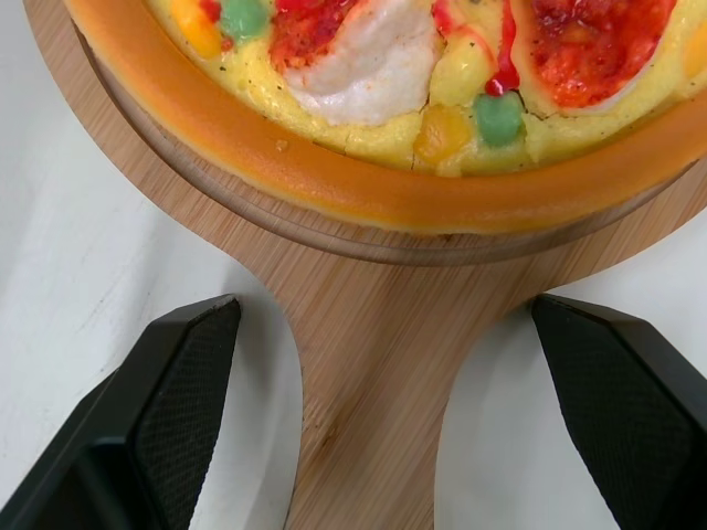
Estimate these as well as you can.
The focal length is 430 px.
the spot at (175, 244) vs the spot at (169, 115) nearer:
the spot at (169, 115)
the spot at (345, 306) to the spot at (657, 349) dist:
5.7 cm
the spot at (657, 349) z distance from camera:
6.8 cm
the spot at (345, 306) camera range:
9.4 cm
